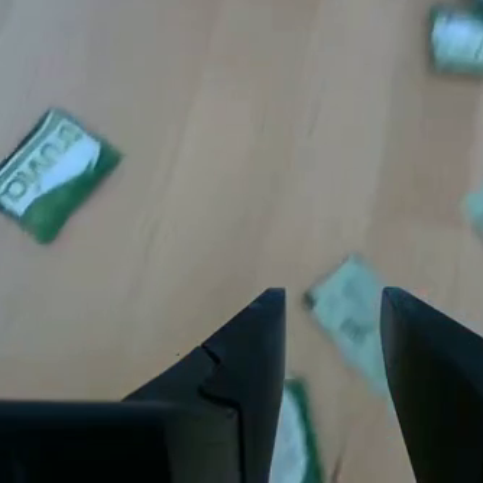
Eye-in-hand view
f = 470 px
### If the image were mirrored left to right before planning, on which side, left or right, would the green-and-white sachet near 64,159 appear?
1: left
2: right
2: right

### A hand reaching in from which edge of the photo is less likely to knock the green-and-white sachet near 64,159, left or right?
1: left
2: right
2: right

